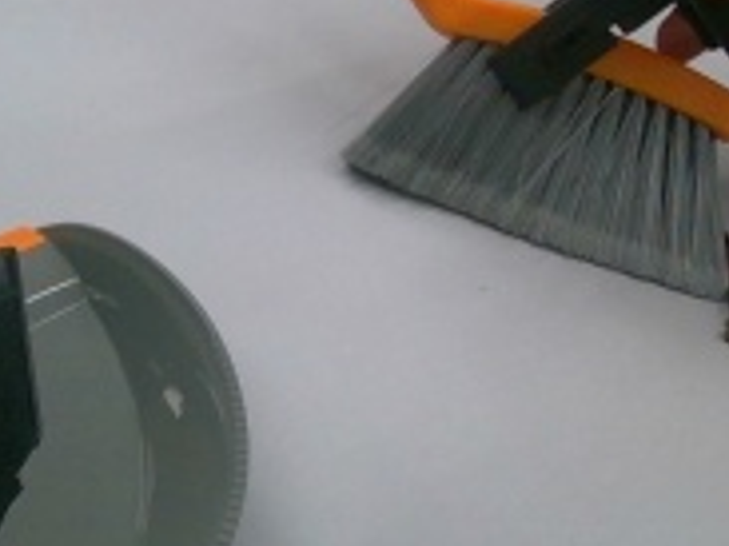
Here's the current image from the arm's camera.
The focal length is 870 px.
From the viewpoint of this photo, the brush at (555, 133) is 12.2 inches away.
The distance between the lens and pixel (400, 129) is 12.6 inches.
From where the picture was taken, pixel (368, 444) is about 9.0 inches away.
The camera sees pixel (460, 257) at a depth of 11.7 inches.
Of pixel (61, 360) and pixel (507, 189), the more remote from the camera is pixel (507, 189).
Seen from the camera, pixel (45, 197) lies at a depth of 11.3 inches.
